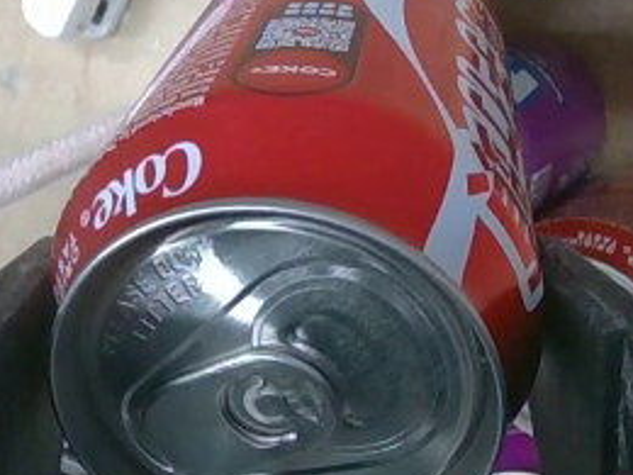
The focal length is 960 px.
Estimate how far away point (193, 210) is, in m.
0.106
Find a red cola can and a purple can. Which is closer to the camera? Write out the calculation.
Red cola can: at (300, 266), depth ≈ 10.8 cm
Purple can: at (561, 103), depth ≈ 31.4 cm
Depths: 10.8 < 31.4
Answer: red cola can
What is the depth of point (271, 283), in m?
0.109
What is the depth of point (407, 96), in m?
0.123
